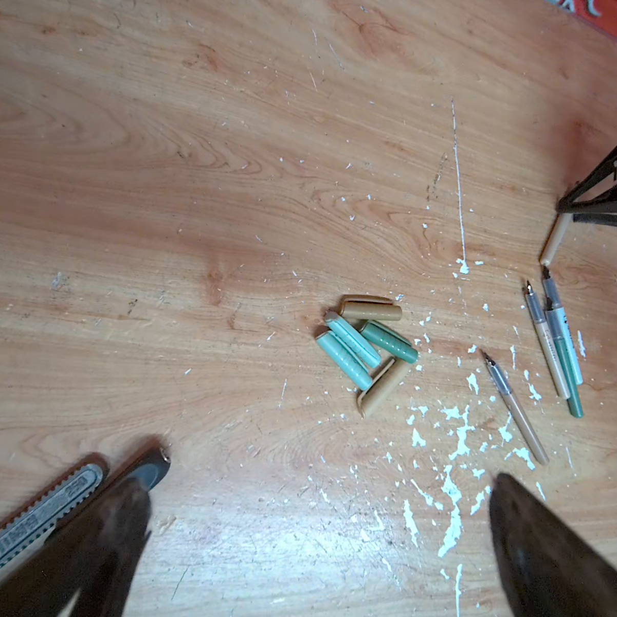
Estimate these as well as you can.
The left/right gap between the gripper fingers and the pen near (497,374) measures 18.6cm to the right.
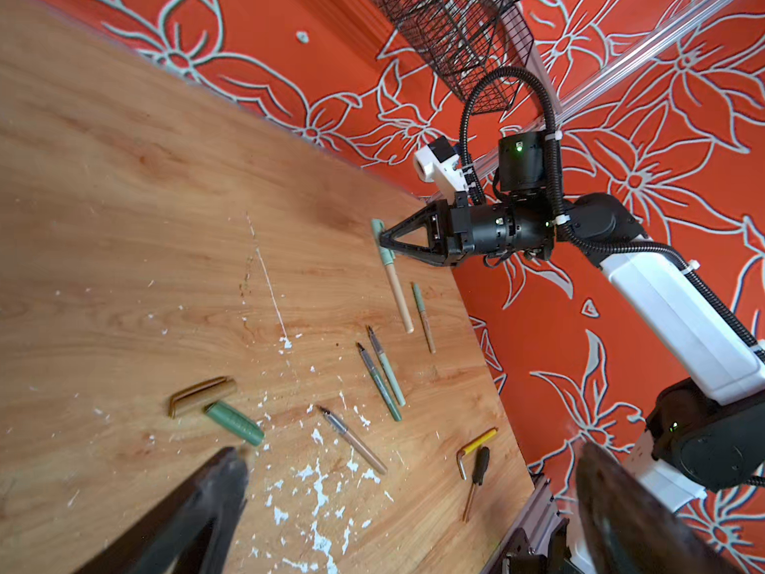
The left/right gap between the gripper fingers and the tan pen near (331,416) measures 8.4cm to the left.
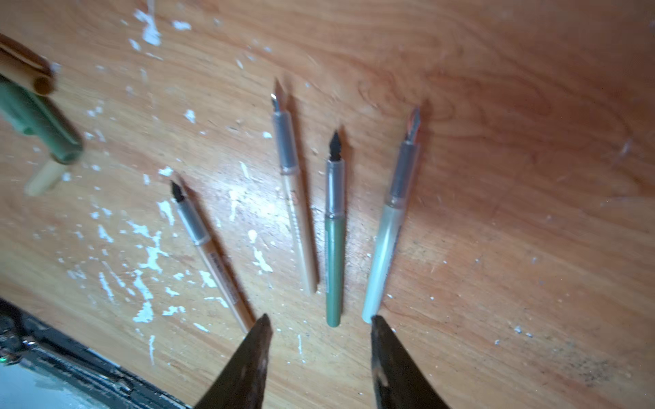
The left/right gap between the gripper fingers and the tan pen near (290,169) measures 1.5cm to the left.
